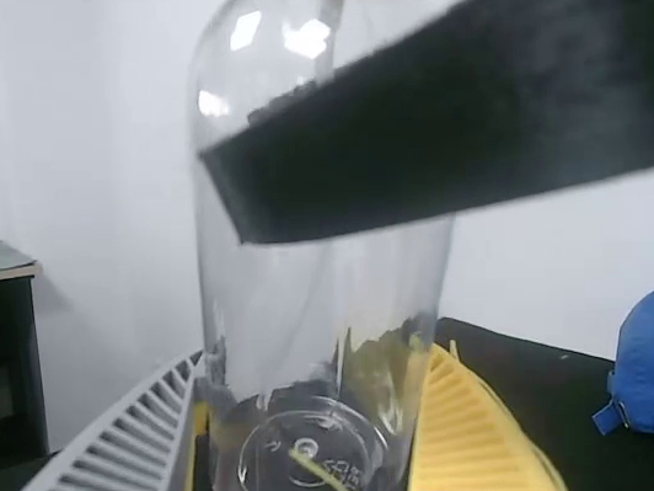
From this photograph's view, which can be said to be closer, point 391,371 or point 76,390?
point 391,371

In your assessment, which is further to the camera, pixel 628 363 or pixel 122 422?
pixel 628 363

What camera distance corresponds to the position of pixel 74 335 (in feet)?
4.69

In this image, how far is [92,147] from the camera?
1.33m

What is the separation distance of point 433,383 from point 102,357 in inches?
59.74

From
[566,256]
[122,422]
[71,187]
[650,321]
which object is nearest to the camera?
[122,422]

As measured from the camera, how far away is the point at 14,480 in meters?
0.43

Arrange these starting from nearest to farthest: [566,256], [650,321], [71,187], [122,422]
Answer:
[122,422]
[650,321]
[566,256]
[71,187]

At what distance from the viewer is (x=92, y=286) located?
56.00 inches

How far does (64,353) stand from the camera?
142.7 centimetres

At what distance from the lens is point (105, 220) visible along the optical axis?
4.555 ft

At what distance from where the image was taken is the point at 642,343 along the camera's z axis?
1.650ft

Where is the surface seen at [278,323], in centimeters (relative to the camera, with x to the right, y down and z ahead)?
(-0.8, 1.3, 9.6)

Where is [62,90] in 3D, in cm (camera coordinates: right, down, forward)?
(-63.0, -36.8, 129.7)

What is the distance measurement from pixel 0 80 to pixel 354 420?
1.48 m

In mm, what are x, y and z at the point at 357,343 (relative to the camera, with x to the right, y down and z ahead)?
(5, 17, 98)

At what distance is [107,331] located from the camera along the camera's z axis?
57.38 inches

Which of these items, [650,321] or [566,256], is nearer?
[650,321]

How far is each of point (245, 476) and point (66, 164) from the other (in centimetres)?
140.5

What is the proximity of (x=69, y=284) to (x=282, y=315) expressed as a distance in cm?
146.8

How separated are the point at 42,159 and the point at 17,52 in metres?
0.25

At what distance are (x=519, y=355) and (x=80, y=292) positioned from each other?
1.14m

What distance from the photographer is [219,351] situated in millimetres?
105
